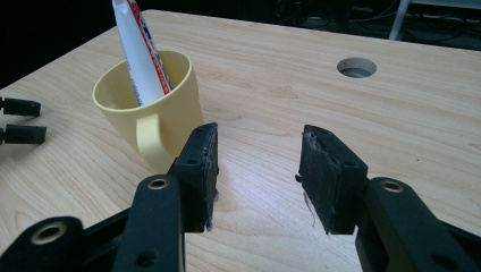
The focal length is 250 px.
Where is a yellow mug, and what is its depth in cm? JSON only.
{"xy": [155, 126], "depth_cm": 17.8}
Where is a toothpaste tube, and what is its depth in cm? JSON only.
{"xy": [151, 82], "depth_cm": 20.0}
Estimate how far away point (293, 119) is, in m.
0.29
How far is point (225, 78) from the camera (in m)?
0.36
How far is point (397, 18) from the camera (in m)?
1.33
